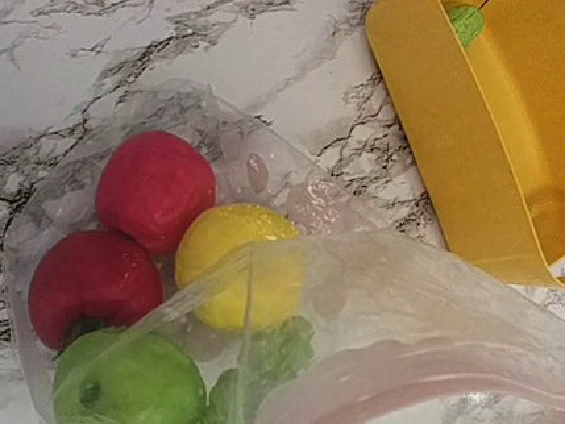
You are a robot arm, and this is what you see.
which of pixel 55,202 and pixel 447,242 does the camera see from farther away
Reply in plain English.
Answer:
Of the pair pixel 55,202 and pixel 447,242, the one farther out is pixel 447,242.
which of pixel 32,200 and pixel 167,217 does the camera see from farther away
Reply in plain English.
Answer:
Of the pair pixel 32,200 and pixel 167,217, the one farther out is pixel 32,200.
which of pixel 185,120 and pixel 107,324 does the camera see from farther away
Reply in plain English.
Answer:
Of the pair pixel 185,120 and pixel 107,324, the one farther out is pixel 185,120.
Please tell me the depth of pixel 36,249 as seen from the camera. In cm, please. Reply in plain English.
Answer:
Seen from the camera, pixel 36,249 lies at a depth of 27.6 cm.
Not the pixel distance, the real one: how far is pixel 447,242 from pixel 32,200? In cm, please. Reply in plain English.
Answer:
Taking depth into account, pixel 447,242 and pixel 32,200 are 33.8 cm apart.
